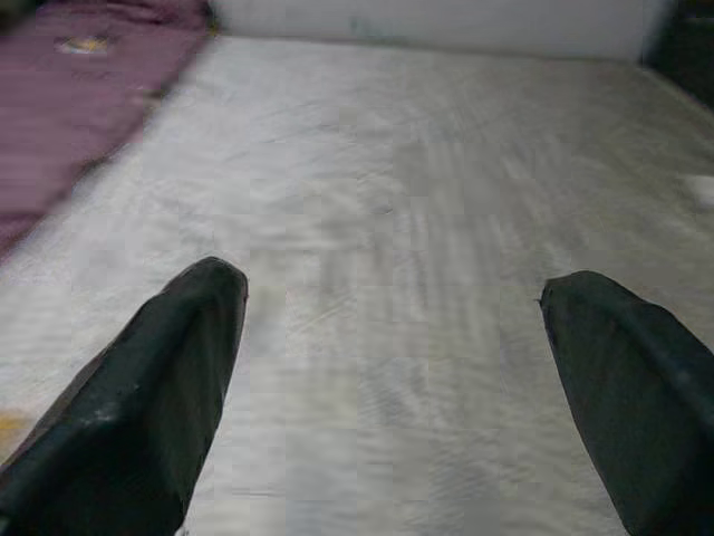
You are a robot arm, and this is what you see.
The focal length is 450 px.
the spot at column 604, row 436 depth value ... 8.1 cm.
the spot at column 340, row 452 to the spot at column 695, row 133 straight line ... 103.4 cm.
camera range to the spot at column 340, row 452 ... 40.4 cm.
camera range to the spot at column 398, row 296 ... 55.2 cm.
